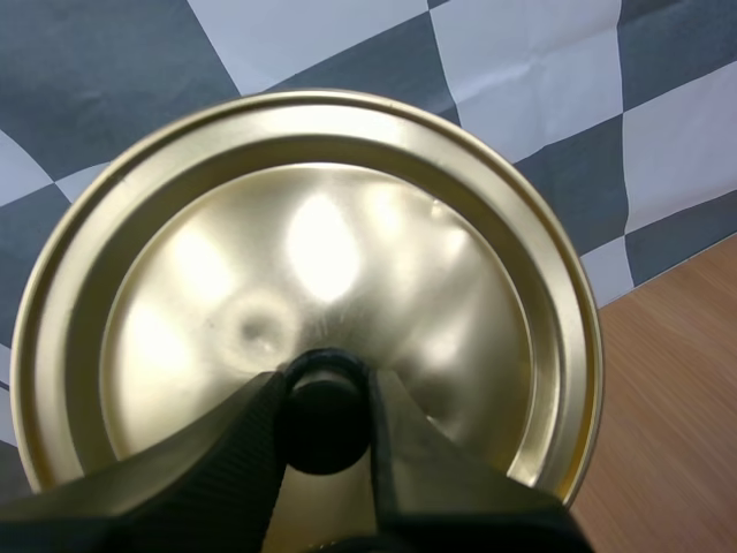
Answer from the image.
Work out whether the lid located at (346, 230) or the spot at (346, 17) is the more distant one.
[A] the lid located at (346, 230) [B] the spot at (346, 17)
B
What's the depth of the spot at (454, 333) in this frame?
[A] 159mm [B] 80mm [C] 314mm [D] 40mm
A
Order the spot at (144, 342) and the spot at (491, 90) by distance to the camera: which is closest?
[A] the spot at (491, 90) [B] the spot at (144, 342)
B
Would you say the spot at (334, 65) lies more than 700mm from where the camera is?
[A] Yes [B] No
B
For this image, is the camera closer to the spot at (215, 387) or not, when compared with the spot at (62, 74)?
[A] Yes [B] No
A
